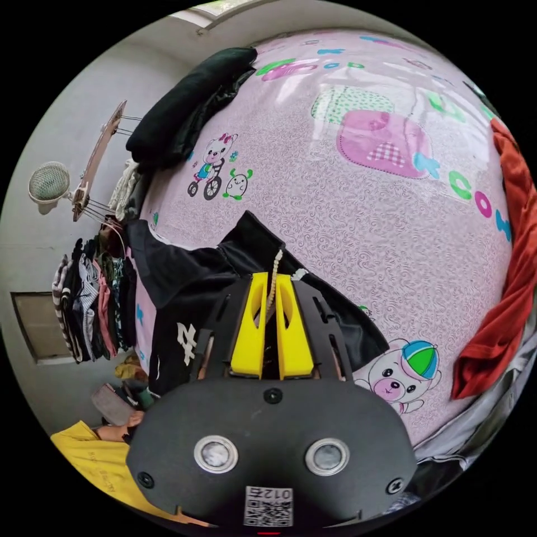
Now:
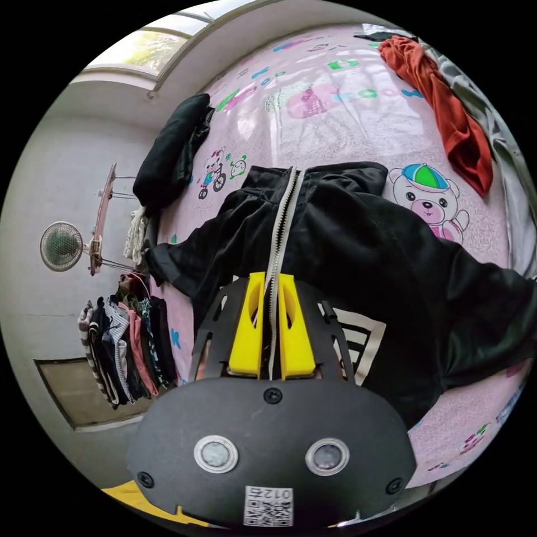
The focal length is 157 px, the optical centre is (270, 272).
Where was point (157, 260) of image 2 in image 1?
[131, 243]
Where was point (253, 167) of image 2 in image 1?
[248, 213]
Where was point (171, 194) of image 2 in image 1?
[165, 163]
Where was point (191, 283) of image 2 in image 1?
[157, 292]
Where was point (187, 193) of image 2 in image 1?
[181, 171]
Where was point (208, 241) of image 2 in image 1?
[175, 277]
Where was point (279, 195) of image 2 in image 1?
hidden
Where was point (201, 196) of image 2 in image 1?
[190, 191]
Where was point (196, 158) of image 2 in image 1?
[205, 128]
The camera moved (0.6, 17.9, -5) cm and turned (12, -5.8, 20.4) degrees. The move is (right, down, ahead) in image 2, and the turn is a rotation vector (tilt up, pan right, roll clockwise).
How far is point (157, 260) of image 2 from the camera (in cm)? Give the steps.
In image 1: (131, 243)
Lens distortion: too large to triangulate
Depth by eye: about 45.9 cm
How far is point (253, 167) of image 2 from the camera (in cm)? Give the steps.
In image 1: (248, 213)
Lens distortion: too large to triangulate
Depth by eye: about 26.1 cm
